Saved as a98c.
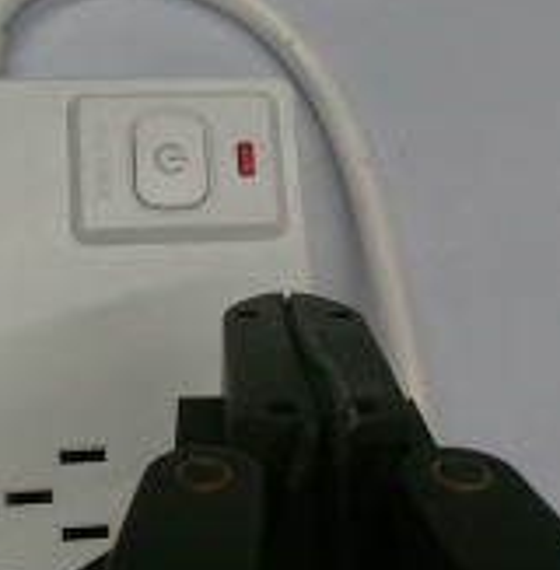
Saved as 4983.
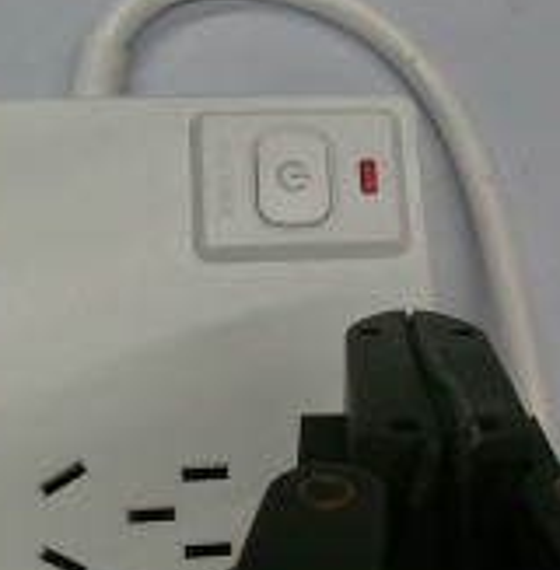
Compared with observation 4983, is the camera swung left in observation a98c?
no
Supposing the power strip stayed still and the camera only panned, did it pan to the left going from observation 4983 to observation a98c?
no
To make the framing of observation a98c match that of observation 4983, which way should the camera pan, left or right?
left
